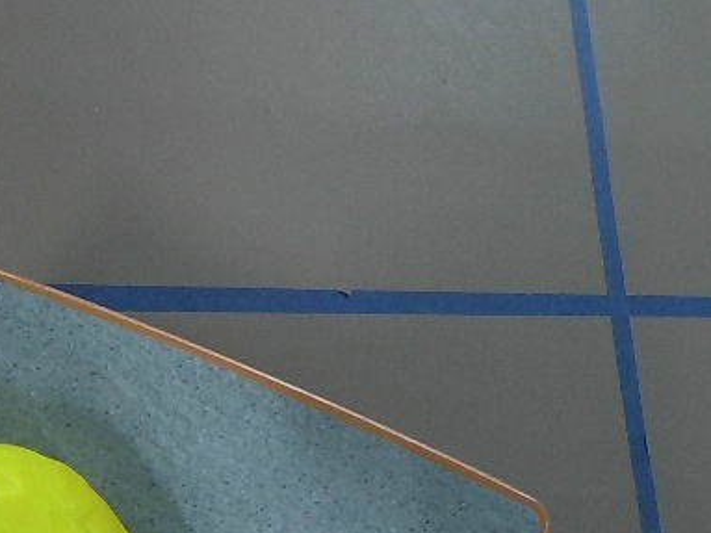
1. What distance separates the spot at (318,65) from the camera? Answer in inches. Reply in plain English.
The spot at (318,65) lies at roughly 15.0 inches from the camera.
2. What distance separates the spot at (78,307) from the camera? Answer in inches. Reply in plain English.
The spot at (78,307) lies at roughly 10.1 inches from the camera.
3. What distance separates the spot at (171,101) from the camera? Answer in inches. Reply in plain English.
The spot at (171,101) lies at roughly 13.9 inches from the camera.
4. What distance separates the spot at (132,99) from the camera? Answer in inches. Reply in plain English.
The spot at (132,99) lies at roughly 13.6 inches from the camera.
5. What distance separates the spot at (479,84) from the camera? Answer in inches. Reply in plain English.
The spot at (479,84) lies at roughly 16.1 inches from the camera.
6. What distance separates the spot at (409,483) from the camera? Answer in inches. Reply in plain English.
The spot at (409,483) lies at roughly 11.3 inches from the camera.
